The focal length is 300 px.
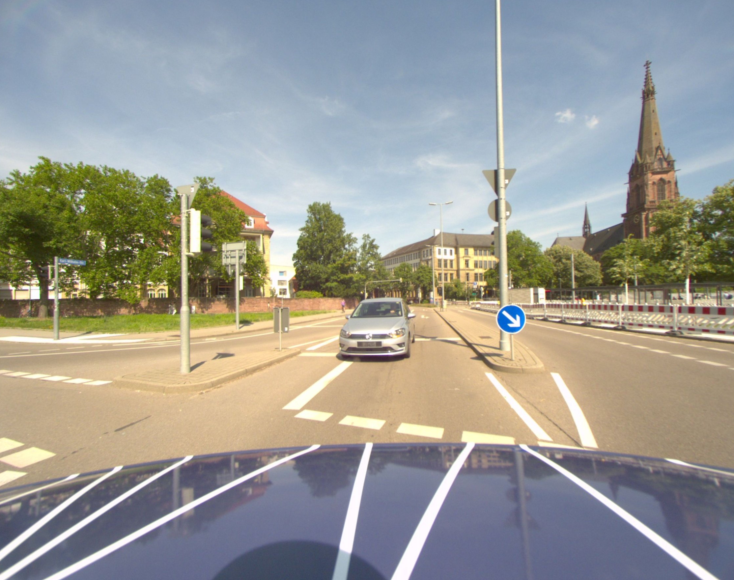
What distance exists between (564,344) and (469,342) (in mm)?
2961

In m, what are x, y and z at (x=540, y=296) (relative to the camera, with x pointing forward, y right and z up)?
(38.12, 22.20, -0.89)

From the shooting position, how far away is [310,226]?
59594 millimetres

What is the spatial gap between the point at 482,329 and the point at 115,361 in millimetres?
13099

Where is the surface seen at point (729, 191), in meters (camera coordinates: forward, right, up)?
(47.00, 57.40, 15.63)

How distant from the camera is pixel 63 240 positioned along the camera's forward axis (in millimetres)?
22587

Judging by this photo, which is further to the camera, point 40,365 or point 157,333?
point 157,333

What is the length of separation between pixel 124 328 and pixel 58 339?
3.78 m

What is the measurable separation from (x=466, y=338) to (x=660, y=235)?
6973 centimetres

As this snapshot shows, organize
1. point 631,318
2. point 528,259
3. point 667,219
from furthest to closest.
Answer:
1. point 528,259
2. point 667,219
3. point 631,318

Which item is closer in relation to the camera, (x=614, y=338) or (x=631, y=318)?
(x=614, y=338)

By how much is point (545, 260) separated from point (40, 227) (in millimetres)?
91097

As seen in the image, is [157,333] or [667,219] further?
[667,219]

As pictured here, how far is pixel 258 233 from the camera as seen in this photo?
55062mm

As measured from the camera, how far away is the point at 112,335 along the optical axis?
1484 cm

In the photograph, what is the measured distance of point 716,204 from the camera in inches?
1935

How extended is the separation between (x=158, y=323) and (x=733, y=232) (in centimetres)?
7689

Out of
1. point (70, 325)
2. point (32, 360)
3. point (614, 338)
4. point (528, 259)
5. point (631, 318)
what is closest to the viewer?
point (32, 360)

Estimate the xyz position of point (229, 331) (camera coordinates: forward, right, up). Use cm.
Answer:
(1706, -779, -238)

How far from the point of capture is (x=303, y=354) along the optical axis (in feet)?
30.5

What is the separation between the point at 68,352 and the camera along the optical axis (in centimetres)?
1083

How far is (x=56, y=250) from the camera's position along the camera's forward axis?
22291 millimetres

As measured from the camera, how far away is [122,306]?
129ft
